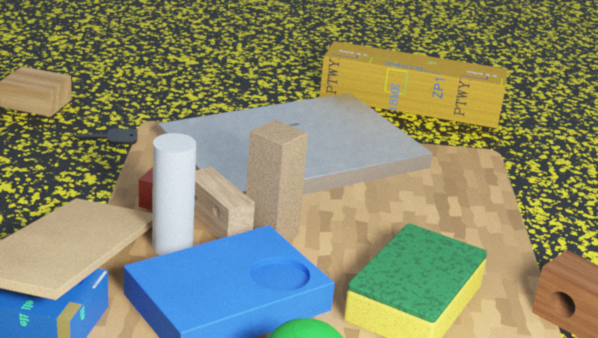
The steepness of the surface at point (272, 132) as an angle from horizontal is 0 deg.
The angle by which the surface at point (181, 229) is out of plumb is 0 deg.
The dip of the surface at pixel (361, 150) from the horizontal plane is 0 deg.
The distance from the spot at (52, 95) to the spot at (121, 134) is 8 cm.
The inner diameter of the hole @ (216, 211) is 1 cm.
